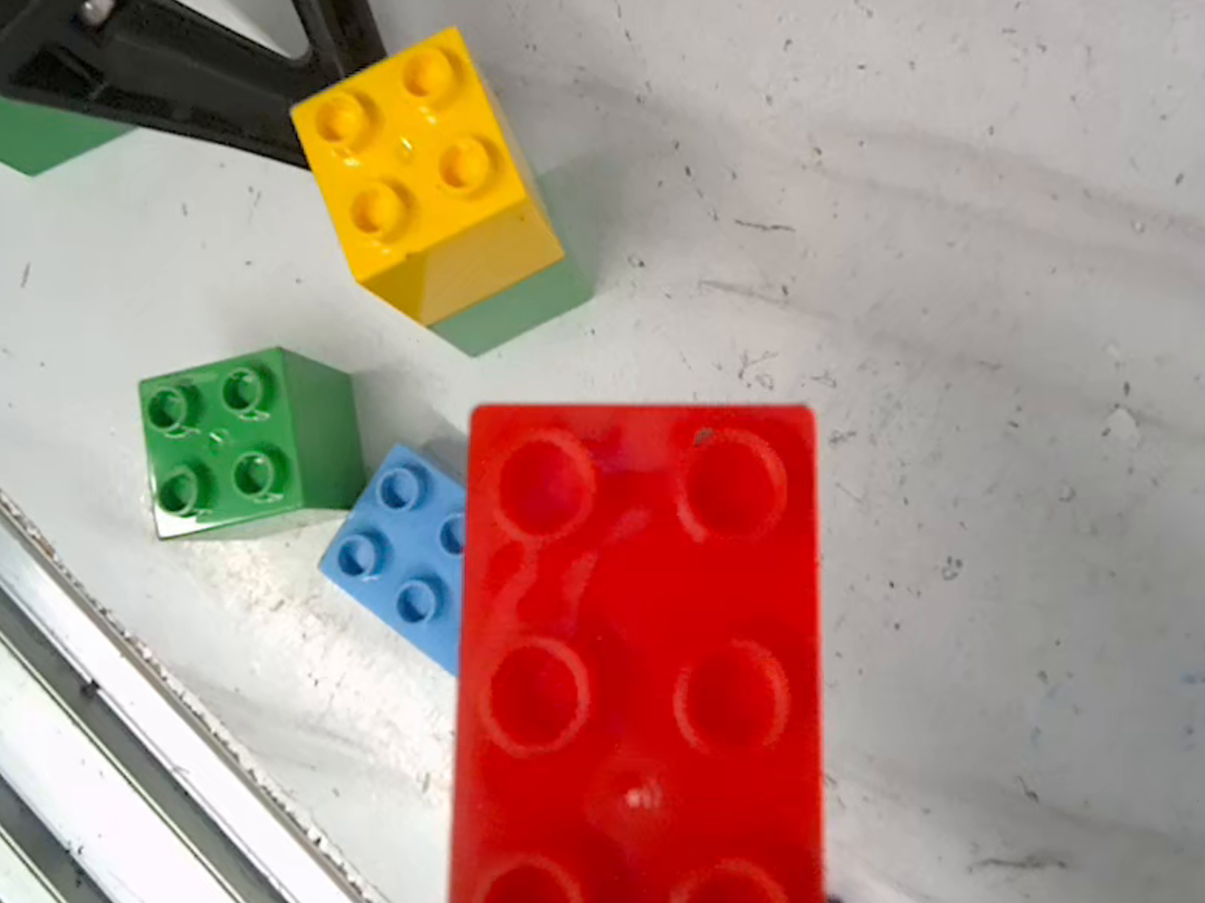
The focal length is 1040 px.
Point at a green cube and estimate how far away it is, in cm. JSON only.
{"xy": [248, 428], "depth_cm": 21.1}
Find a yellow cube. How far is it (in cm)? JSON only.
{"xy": [414, 157], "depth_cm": 17.7}
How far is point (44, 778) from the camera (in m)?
0.246
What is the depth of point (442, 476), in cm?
22.4
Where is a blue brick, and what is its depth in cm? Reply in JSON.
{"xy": [392, 556], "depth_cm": 22.3}
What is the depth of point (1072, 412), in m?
0.232
